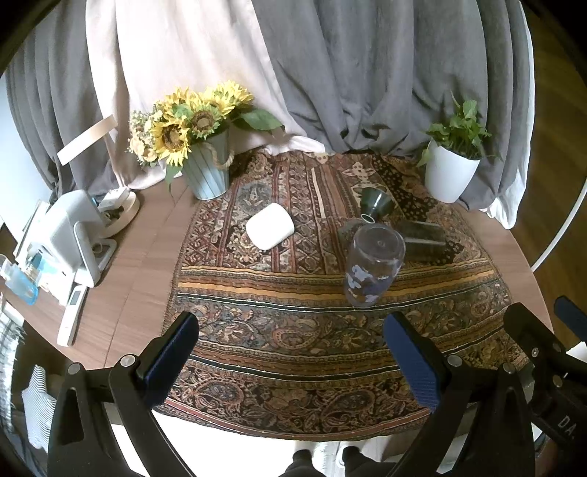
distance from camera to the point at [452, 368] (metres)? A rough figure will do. 0.06 metres
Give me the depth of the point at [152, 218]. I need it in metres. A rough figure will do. 0.41 metres
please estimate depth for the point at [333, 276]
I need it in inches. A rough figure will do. 14 inches
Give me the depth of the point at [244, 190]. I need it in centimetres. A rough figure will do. 47 centimetres
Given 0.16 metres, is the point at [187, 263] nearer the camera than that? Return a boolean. False
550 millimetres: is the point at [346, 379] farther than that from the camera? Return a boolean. False
